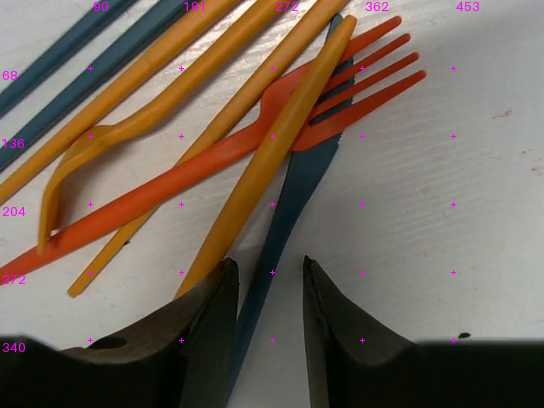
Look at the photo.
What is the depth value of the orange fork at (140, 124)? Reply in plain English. Depth: 0.130 m.
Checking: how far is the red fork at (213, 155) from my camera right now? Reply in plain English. Its depth is about 0.131 m.
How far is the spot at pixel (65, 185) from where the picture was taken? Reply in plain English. Looks like 0.147 m.
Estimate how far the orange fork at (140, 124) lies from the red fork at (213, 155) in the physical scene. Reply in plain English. About 0.024 m, straight-line.
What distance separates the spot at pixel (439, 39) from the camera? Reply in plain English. Around 0.122 m.
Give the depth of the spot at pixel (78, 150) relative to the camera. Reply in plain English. I'd say 0.127 m.
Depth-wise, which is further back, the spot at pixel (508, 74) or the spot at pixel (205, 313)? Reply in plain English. It would be the spot at pixel (508, 74).
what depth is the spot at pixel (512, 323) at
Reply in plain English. 0.147 m from the camera.
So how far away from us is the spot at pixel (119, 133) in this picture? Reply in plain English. It's roughly 0.129 m from the lens.
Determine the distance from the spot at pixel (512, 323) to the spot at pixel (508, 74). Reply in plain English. roughly 0.088 m
